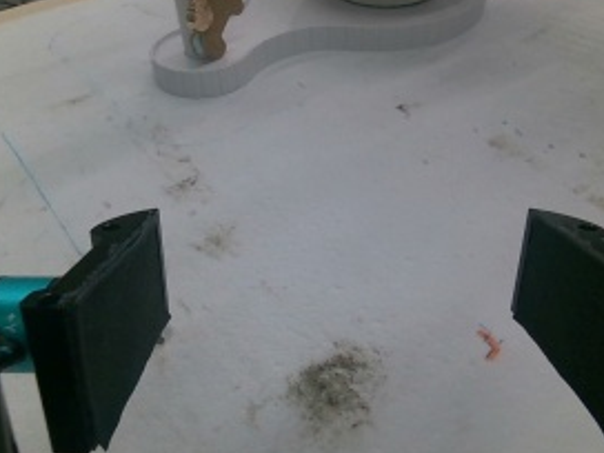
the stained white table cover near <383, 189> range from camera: 0.21 m
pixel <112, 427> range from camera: 0.08 m
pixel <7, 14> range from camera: 0.34 m
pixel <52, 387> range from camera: 0.07 m
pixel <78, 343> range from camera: 0.07 m
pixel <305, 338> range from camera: 0.16 m
